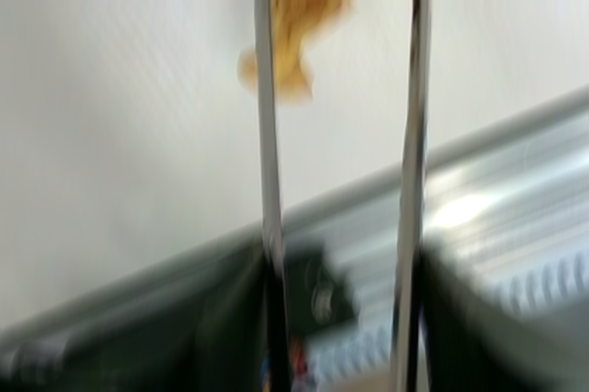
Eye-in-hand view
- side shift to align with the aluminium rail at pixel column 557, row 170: 13cm to the right
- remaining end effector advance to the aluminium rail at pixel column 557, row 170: 14cm
